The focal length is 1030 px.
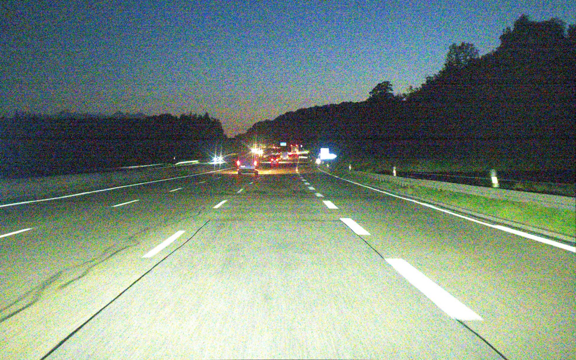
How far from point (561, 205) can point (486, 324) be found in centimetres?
1472

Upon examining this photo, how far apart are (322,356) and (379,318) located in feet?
6.71

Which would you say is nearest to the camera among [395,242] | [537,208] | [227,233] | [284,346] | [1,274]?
[284,346]

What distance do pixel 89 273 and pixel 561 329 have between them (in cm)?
708

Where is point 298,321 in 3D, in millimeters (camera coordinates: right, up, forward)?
(117, -1415, 10070)

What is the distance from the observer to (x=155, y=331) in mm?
9458

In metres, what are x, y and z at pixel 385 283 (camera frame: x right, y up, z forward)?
(1.28, -1.38, 13.31)

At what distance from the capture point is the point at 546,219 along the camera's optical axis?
24.1m

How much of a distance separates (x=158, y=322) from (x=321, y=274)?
4.66 m

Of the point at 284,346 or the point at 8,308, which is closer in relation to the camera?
the point at 284,346

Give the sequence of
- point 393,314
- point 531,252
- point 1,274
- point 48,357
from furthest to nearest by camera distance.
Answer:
point 531,252 → point 1,274 → point 393,314 → point 48,357

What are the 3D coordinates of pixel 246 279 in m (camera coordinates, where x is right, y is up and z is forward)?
(-0.53, -1.36, 13.63)

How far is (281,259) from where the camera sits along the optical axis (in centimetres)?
1662

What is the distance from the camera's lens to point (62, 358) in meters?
8.08

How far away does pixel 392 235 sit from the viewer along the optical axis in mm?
22256

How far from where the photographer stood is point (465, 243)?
20.1m

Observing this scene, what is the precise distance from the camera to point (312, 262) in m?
16.0

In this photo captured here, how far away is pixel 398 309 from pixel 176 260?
6.08m

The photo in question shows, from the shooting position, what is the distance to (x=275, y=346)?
28.6 feet

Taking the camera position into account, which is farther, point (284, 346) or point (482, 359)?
point (284, 346)

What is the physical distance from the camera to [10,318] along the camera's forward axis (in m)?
10.2

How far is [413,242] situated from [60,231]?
26.0 feet

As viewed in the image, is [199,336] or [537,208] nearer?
[199,336]
